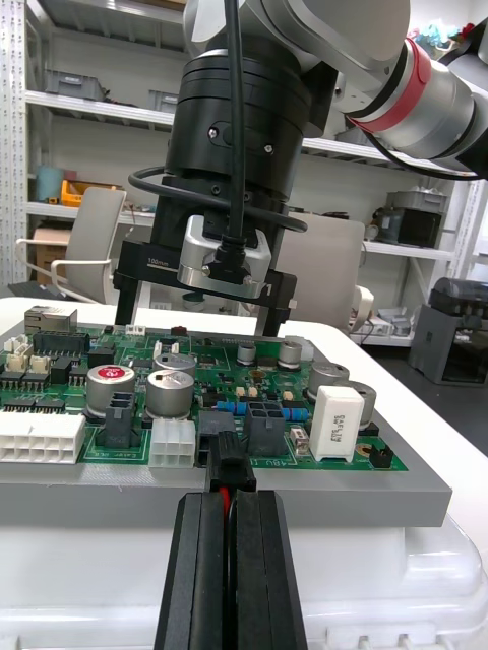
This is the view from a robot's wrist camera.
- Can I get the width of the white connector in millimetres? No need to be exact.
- ~14 mm
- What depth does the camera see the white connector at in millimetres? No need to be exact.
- ~129 mm
